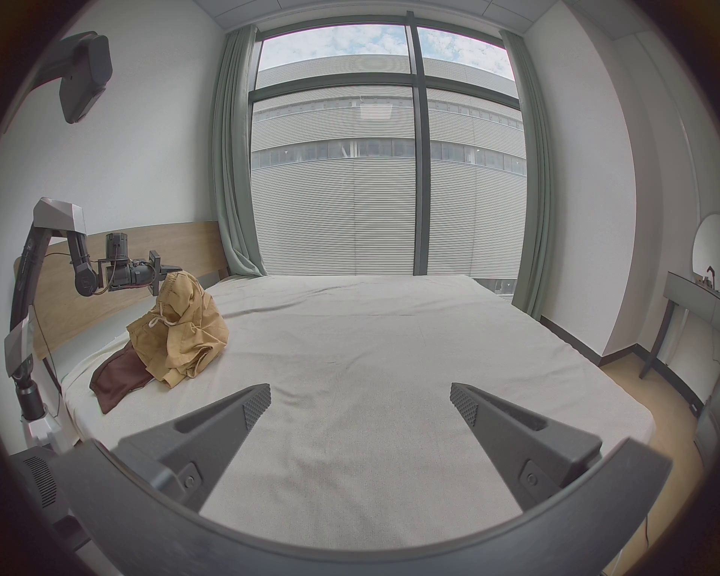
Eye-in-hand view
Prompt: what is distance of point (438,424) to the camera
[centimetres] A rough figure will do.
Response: 31 cm.

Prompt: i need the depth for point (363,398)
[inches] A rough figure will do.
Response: 16 in.

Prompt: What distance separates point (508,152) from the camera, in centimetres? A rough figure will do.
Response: 118 cm.

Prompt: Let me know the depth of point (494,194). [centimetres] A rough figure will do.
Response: 129 cm.

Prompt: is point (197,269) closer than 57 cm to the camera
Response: No.

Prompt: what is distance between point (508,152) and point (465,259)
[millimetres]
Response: 1033 mm.

